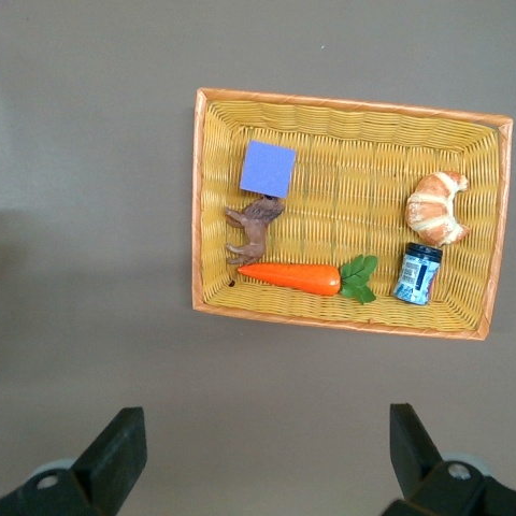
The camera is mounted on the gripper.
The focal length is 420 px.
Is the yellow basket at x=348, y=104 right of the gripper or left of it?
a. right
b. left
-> a
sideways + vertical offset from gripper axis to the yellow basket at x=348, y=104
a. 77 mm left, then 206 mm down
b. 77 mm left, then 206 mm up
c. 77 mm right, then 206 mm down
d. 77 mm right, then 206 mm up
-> d
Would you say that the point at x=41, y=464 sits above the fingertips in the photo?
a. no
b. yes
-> a
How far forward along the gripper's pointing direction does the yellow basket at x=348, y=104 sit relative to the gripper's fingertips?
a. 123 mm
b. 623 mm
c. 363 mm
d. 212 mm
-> c
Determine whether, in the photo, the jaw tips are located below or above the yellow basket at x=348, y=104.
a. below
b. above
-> a
